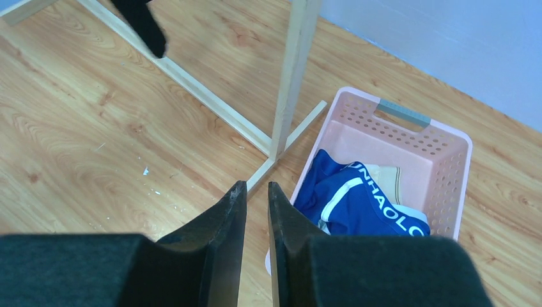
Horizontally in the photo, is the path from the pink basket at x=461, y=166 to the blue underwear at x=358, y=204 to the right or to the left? left
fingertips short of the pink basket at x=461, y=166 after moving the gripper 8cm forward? yep
